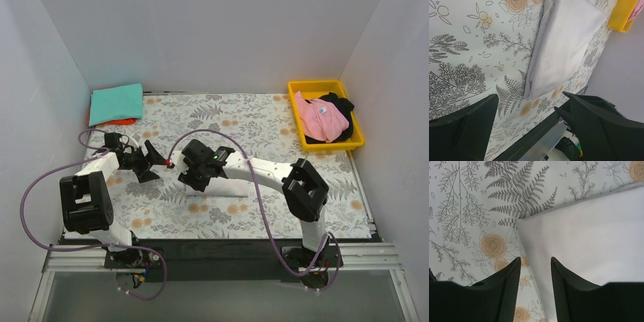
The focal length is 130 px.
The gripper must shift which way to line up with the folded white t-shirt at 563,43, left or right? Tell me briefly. Right, as far as I can tell.
